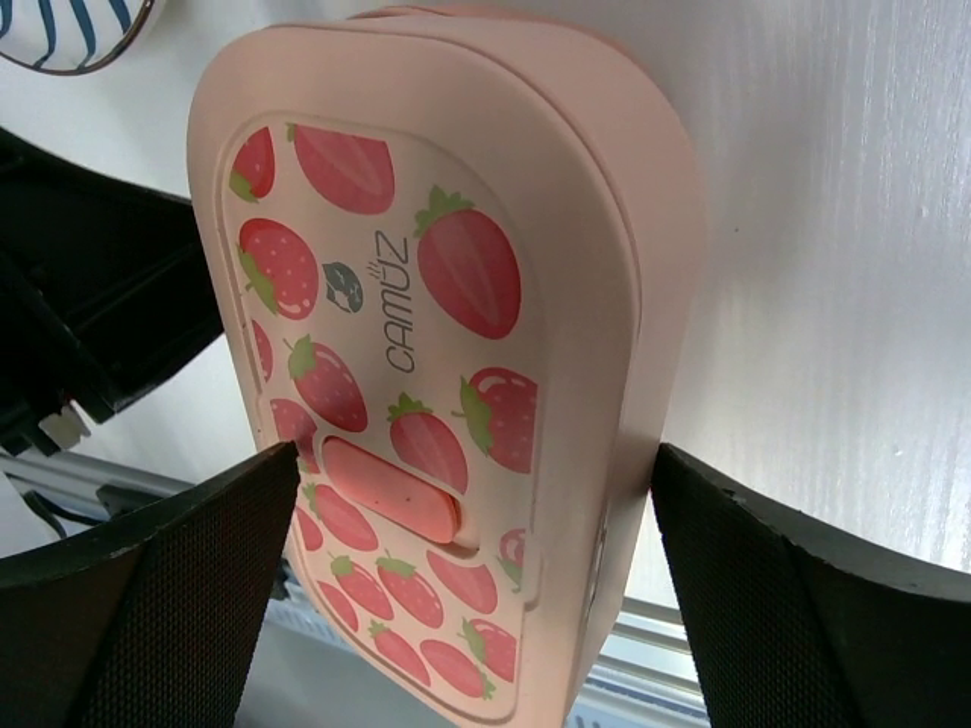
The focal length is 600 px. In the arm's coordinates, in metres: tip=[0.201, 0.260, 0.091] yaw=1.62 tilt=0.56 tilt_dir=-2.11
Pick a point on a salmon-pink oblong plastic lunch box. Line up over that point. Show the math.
Salmon-pink oblong plastic lunch box: at (446, 200)
Going straight down, the gripper lands at: (470, 449)
Gap right in the image ~ 0.006 m, after correcting for the viewing angle (in raw pixels, the point is left of the landing spot)
Gap up in the image ~ 0.070 m
Image right, in the arm's axes = (cos(yaw), sin(yaw)) = (cos(1.62), sin(1.62)) = (-0.049, 0.999)
Image up, in the arm's axes = (-sin(yaw), cos(yaw)) = (-0.999, -0.049)
Move = gap right * image right + gap up * image up = 0.006 * (-0.049, 0.999) + 0.070 * (-0.999, -0.049) = (-0.070, 0.003) m
Target = tip + move = (0.201, 0.260) + (-0.070, 0.003) = (0.131, 0.263) m
Length of the move = sqrt((-0.070)**2 + 0.003**2) = 0.070 m
Lined up to begin with (within 0.02 m)? 0.070 >= 0.02, so no
